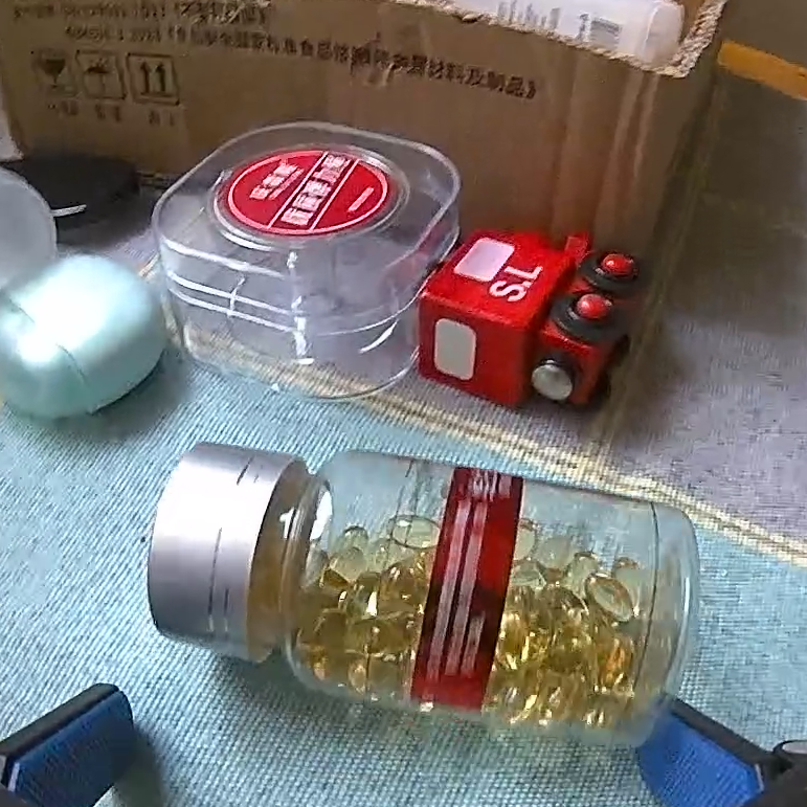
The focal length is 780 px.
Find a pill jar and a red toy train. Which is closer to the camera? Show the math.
Pill jar: at (430, 596), depth ≈ 12.4 cm
Red toy train: at (519, 323), depth ≈ 17.8 cm
Compare the depths: 12.4 < 17.8
Answer: pill jar
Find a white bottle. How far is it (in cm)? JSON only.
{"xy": [572, 15], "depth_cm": 24.7}
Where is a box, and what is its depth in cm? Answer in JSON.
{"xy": [310, 83], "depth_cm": 20.3}
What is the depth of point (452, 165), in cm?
19.9
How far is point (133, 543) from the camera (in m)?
0.176
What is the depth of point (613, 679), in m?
0.119
